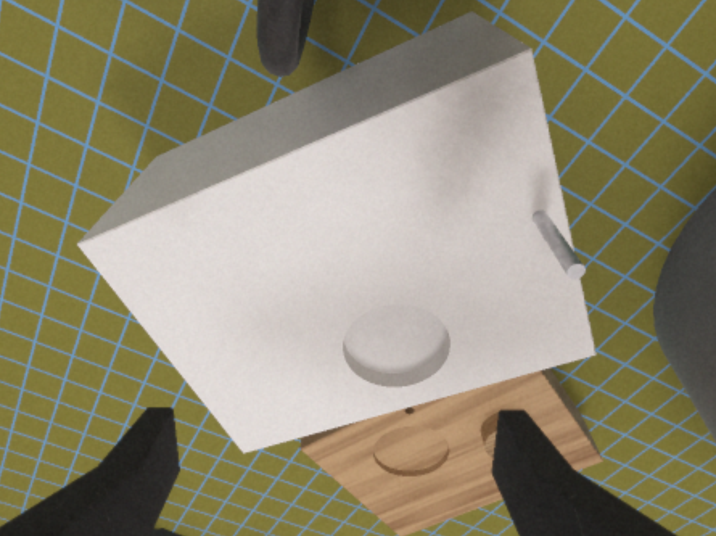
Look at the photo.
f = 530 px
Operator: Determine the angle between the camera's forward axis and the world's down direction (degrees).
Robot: 31°.
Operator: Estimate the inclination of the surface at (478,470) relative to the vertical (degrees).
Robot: 90°.
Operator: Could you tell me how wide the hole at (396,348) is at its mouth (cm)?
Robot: 4 centimetres.
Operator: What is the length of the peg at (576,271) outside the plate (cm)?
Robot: 3 centimetres.
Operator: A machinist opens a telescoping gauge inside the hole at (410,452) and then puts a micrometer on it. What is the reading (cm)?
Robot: 4 centimetres.
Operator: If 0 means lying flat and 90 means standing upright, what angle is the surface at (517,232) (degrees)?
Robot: 0°.
